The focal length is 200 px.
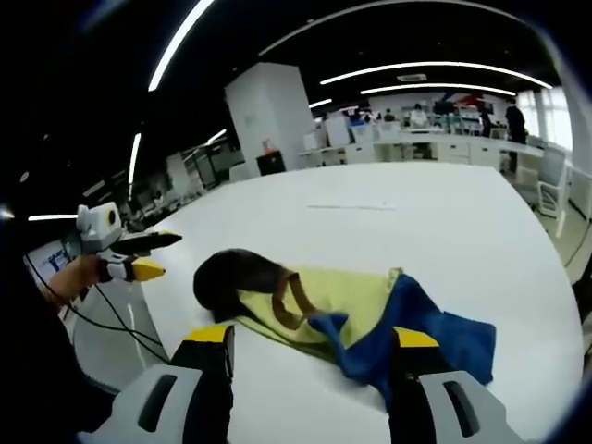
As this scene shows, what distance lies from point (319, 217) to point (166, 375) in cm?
52.1

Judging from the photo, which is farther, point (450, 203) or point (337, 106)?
point (337, 106)

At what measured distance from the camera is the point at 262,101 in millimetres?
2471

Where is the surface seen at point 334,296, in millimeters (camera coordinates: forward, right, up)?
(272, 39, -84)

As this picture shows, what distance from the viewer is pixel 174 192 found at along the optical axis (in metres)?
4.368

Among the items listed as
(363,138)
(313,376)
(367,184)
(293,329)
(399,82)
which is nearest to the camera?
(313,376)

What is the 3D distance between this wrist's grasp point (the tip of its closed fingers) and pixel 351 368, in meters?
0.079

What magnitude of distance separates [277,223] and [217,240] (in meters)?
0.216

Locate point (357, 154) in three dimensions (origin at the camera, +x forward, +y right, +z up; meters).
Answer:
(2.239, 0.631, 1.052)

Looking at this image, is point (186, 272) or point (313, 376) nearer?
point (313, 376)

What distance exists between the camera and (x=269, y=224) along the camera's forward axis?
0.604m

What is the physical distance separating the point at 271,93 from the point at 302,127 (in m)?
0.834

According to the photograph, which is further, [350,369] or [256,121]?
[256,121]

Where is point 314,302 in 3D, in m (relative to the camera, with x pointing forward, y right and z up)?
(0.269, 0.011, -0.092)

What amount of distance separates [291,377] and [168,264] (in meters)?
0.605

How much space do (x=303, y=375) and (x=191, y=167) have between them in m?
5.936

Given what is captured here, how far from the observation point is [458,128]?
3.389m

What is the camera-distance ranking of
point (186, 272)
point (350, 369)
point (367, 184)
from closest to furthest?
1. point (350, 369)
2. point (186, 272)
3. point (367, 184)

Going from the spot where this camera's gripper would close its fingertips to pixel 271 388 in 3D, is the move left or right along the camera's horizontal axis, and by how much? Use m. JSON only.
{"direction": "left", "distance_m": 0.053}

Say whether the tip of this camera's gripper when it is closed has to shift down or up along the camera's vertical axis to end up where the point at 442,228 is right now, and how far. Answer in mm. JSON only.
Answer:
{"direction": "up", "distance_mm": 77}

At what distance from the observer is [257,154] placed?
3026 millimetres

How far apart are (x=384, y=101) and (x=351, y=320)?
6796 millimetres

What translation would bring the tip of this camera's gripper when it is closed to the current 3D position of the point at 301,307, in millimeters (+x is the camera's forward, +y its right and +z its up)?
(142, -20, -44)

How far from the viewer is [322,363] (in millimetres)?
198

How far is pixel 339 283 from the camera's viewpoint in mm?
293

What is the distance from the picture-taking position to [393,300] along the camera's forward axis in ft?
0.635

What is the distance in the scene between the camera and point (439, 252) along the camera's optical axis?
29.4cm
